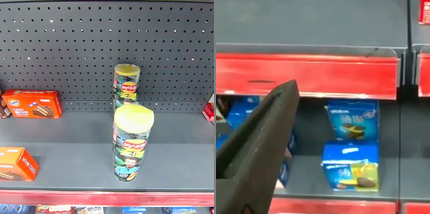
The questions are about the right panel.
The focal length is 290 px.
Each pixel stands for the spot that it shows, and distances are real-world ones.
The direct distance between the point at 382,162 and the point at 258,192 works out to 55.0cm.
In this image, the depth of the point at 258,192 is roughly 9.2cm.
As far as I can tell, the point at 288,8 is 30.8cm from the camera.
